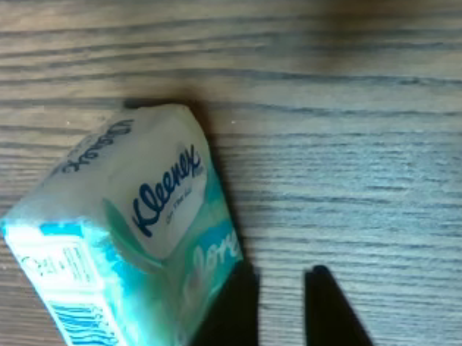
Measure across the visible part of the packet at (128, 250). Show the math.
True span ≈ 5.2 cm
Endpoints: (43, 301), (222, 195)
Apparent span = √((222 − 43)² + (301 − 195)²) = 208 px
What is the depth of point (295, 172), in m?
0.138
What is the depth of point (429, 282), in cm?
14.9
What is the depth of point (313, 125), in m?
0.130
